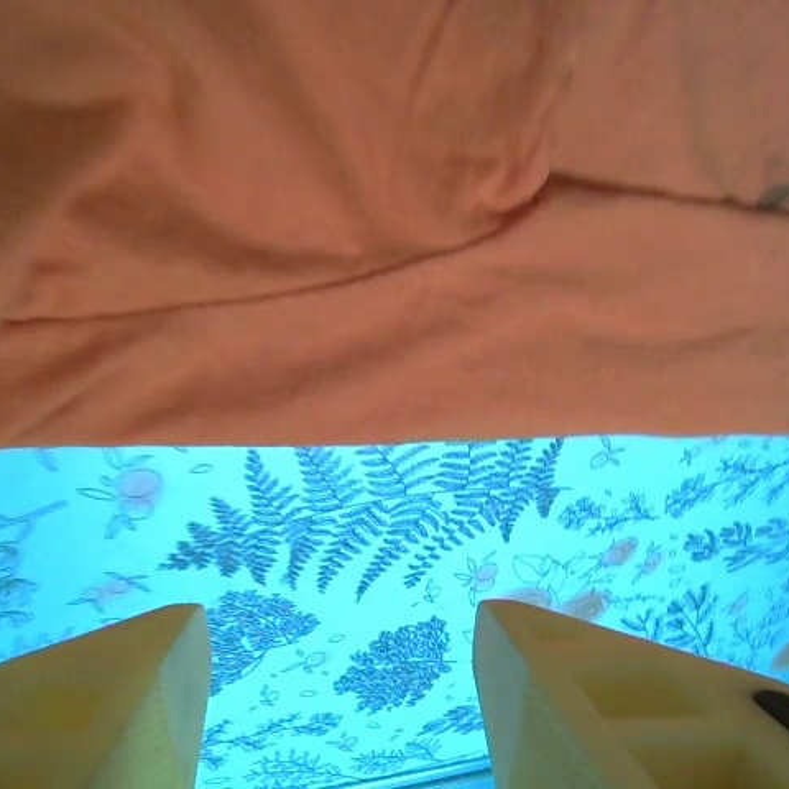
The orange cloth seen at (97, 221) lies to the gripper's left.
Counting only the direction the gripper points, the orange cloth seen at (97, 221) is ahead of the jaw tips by 9 cm.
